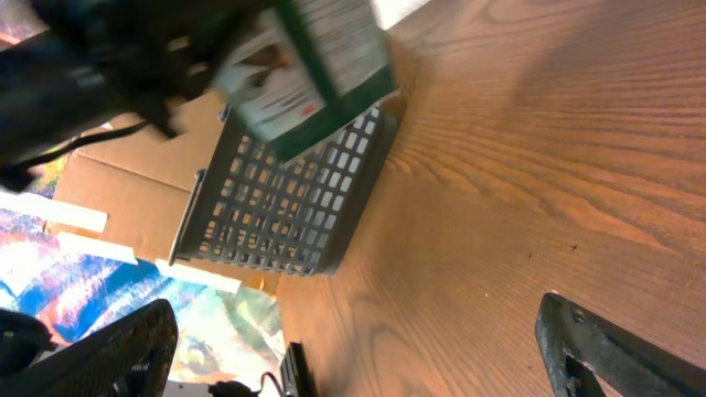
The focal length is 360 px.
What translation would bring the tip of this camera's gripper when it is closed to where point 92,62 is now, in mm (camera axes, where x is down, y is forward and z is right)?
(-104, 87, -132)

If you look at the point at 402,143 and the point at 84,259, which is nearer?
the point at 402,143

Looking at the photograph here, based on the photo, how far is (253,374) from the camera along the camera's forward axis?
110.6cm

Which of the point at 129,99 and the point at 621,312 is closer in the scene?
the point at 129,99

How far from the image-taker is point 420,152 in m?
0.533

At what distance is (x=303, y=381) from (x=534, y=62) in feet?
1.894

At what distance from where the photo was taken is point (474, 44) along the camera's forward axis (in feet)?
1.637

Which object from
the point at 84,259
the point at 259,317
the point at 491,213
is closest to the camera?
the point at 491,213

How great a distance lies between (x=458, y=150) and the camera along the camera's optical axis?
446 mm

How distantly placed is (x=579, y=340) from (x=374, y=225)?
0.512 m

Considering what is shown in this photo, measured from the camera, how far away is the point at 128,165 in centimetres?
90.3

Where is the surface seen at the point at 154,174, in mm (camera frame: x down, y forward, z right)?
(-57, 926, -506)

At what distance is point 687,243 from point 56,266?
3.896ft

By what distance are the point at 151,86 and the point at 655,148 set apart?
1.054 ft

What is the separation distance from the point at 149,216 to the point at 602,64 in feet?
3.271

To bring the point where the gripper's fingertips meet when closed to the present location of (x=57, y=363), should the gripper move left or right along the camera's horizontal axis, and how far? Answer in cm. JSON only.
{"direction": "left", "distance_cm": 5.1}

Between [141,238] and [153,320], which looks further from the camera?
[141,238]

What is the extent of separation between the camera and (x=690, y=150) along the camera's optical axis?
0.707 ft

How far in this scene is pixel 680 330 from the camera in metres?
0.191

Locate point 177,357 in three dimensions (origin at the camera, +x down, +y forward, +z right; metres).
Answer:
(0.471, 1.038, -0.504)

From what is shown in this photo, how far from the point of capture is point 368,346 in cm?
47.1

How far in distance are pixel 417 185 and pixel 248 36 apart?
12.91 inches

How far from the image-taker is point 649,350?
0.065 meters

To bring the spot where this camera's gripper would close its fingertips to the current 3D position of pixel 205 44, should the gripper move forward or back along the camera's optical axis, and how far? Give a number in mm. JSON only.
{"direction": "forward", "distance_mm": 129}

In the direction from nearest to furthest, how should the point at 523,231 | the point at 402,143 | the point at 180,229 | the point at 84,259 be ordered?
the point at 523,231, the point at 180,229, the point at 402,143, the point at 84,259

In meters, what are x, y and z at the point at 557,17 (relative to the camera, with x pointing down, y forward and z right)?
(-0.185, 0.365, 0.214)

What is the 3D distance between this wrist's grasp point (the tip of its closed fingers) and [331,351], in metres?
0.524
